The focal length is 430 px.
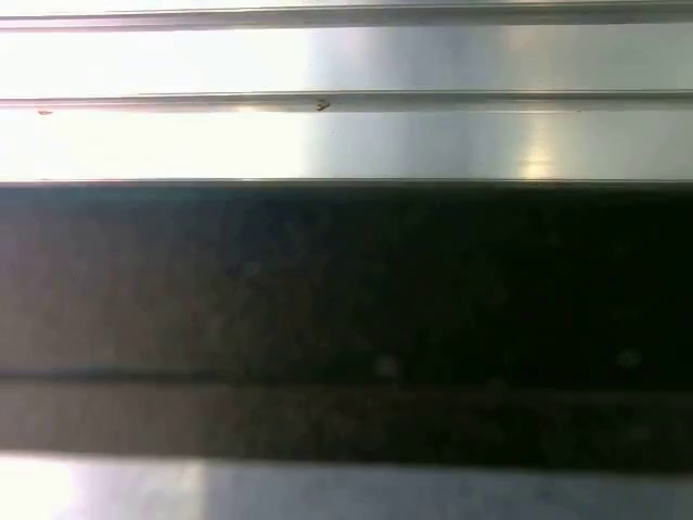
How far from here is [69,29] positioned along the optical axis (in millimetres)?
202

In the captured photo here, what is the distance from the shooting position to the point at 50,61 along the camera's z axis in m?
0.202

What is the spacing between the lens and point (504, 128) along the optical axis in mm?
191

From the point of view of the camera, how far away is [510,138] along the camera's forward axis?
0.190 m

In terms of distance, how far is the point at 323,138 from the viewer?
0.197 meters

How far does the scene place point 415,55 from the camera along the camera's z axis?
0.195 metres

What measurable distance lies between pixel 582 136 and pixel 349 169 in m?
0.103

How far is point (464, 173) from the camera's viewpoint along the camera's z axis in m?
0.190

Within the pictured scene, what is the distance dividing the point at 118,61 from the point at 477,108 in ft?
0.553

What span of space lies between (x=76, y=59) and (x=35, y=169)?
2.20 inches

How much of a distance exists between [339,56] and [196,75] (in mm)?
67

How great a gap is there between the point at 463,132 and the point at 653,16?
9.7 centimetres

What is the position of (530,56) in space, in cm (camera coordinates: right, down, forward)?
(8.2, -9.1, 19.2)

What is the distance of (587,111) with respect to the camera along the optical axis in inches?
7.45

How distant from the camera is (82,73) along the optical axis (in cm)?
20.2

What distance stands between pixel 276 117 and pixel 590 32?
0.146 m

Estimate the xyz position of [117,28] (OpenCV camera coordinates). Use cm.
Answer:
(-10.8, -10.9, 20.2)

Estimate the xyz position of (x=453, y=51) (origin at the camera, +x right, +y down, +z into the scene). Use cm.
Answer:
(4.8, -9.4, 19.4)
